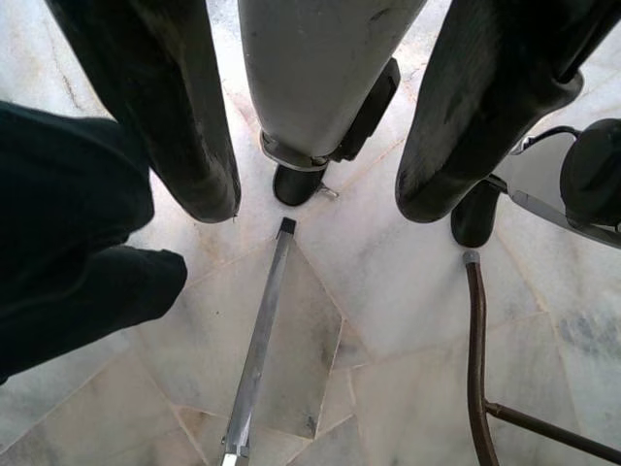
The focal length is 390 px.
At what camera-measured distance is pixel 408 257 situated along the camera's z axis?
628mm

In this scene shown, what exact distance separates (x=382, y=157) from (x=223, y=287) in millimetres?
330

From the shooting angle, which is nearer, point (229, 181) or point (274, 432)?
point (229, 181)

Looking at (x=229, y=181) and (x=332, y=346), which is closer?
(x=229, y=181)

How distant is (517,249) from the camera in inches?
24.90

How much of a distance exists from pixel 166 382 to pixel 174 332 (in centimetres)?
7.9

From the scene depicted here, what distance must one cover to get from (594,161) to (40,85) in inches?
28.04

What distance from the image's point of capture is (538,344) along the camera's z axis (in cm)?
63.3

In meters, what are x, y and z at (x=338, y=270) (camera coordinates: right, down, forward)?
(0.048, 0.049, 0.623)

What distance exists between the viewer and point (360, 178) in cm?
62.8

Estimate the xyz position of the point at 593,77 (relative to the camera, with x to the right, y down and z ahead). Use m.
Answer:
(0.472, -0.269, 0.636)

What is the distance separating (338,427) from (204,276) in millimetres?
323

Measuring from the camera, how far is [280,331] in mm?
616

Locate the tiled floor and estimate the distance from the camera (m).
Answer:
(388, 320), 0.626 m

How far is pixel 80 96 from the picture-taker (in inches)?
23.38

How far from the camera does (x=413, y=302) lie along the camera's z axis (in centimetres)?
62.8

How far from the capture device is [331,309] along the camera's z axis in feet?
2.04
